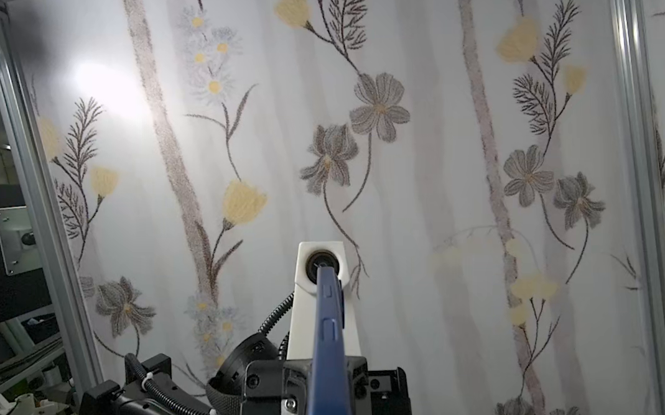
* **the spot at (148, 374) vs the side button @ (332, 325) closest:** The side button @ (332, 325).
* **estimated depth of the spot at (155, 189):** 0.71 m.
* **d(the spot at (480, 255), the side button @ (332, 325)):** 0.70 m.
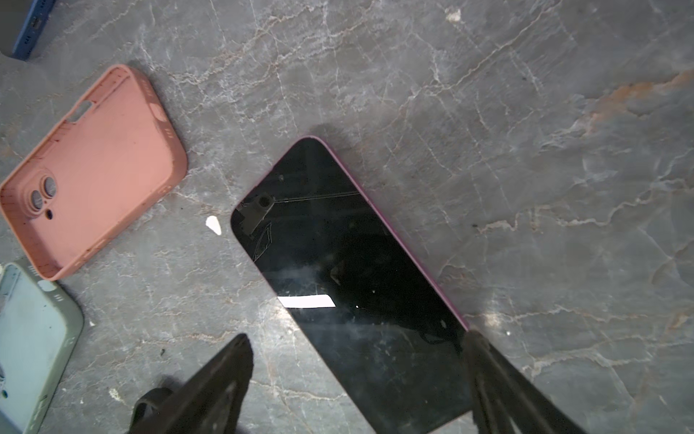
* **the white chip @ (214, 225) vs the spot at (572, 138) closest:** The spot at (572, 138).
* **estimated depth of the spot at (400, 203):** 0.12 m.
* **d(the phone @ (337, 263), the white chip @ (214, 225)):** 0.08 m.
